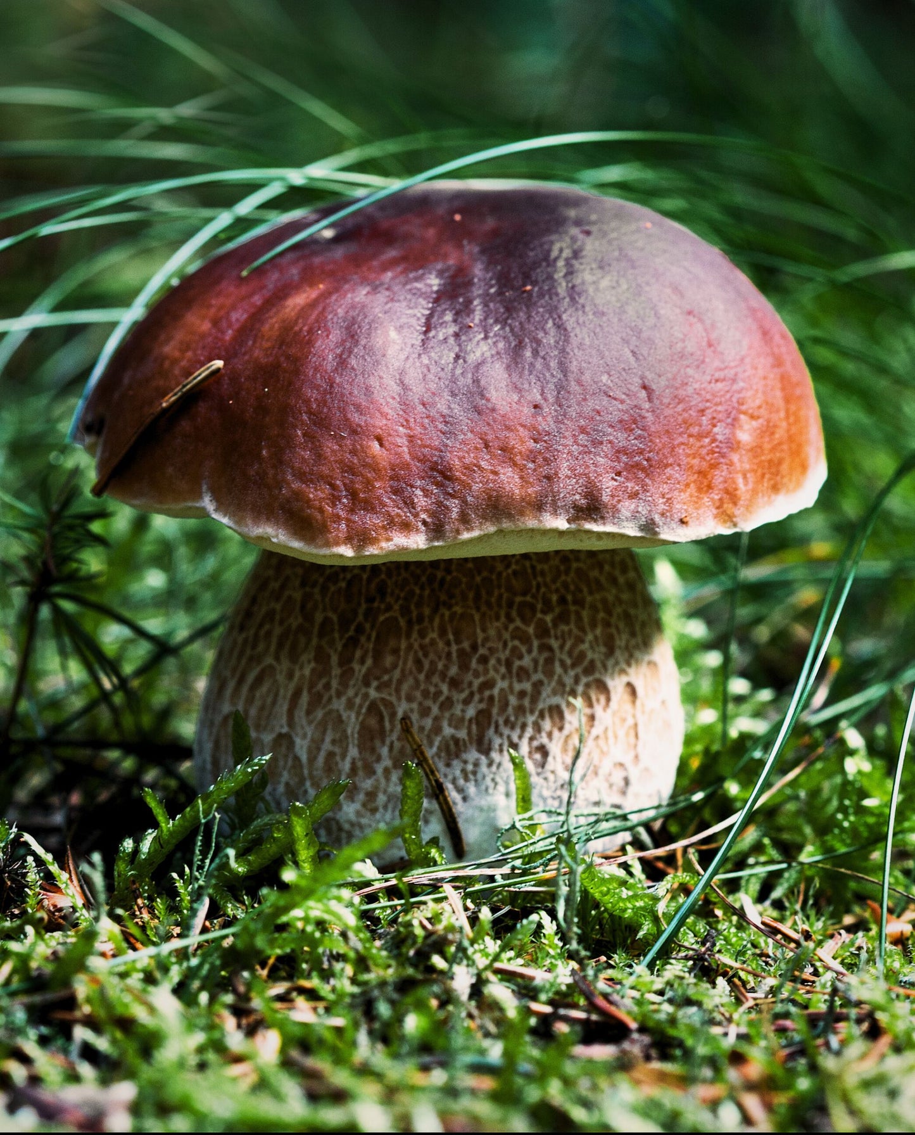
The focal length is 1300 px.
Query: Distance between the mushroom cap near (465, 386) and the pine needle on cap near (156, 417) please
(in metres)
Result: approximately 0.046 m
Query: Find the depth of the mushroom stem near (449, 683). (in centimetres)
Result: approximately 19.4 cm
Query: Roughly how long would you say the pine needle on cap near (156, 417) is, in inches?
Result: approximately 1.0 in
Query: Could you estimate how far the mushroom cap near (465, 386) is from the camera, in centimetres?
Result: approximately 16.8 cm
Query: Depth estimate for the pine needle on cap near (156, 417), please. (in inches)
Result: approximately 7.2 in
